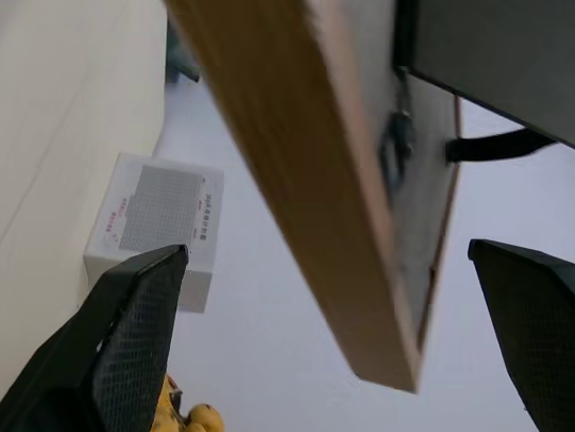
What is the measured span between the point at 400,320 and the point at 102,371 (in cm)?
7.8

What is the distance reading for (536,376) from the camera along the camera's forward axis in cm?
7.7

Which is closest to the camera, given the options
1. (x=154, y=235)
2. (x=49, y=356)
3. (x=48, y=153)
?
(x=49, y=356)

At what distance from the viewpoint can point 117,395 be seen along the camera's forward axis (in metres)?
0.064

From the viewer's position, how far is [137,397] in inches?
2.81

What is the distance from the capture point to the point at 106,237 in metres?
0.414

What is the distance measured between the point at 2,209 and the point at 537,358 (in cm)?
28.4

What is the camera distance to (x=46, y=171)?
1.001 feet

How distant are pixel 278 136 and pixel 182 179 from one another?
40.7cm

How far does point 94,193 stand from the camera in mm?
417

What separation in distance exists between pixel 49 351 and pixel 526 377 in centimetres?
8.4

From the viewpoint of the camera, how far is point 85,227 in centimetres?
42.0

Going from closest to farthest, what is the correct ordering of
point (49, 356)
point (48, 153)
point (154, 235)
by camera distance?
point (49, 356), point (48, 153), point (154, 235)

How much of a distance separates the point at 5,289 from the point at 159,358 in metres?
0.250

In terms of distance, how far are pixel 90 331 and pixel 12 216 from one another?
250mm

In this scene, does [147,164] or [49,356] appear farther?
[147,164]

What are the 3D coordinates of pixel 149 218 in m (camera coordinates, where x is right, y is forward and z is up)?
(-0.143, 0.431, -0.003)

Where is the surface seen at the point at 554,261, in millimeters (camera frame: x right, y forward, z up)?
(51, 79, -9)

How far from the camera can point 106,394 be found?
6.1cm

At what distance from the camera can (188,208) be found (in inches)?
17.59

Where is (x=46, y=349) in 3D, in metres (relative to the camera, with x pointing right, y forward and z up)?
(-0.036, 0.062, -0.020)

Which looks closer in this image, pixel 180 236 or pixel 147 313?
pixel 147 313
